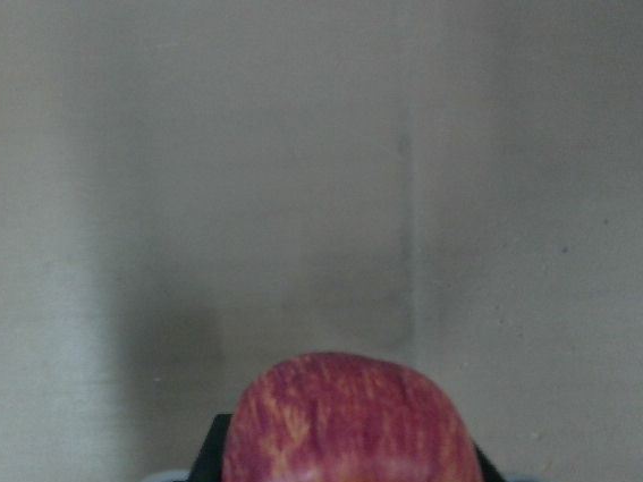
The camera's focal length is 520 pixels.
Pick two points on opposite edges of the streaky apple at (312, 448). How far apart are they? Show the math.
Actual span ≈ 5.5 cm
Edge pixels: (225, 448), (474, 448)
Apparent span = 474 − 225 = 249 px
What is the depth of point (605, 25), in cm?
17.5
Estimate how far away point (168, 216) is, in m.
0.19
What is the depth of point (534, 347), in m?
0.19
